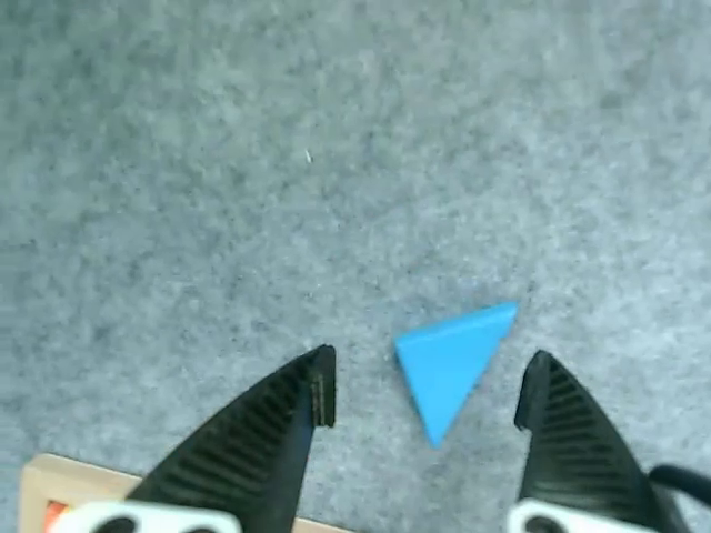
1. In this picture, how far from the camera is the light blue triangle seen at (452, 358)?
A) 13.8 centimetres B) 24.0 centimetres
A
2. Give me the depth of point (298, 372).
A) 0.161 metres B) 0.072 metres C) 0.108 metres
C
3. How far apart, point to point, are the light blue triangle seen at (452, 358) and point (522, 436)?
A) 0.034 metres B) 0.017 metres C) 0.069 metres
A
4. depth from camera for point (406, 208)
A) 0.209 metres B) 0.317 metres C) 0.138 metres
C
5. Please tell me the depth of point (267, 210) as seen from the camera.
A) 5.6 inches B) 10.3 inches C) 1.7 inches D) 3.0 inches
A
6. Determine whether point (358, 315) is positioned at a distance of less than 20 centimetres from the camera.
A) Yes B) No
A
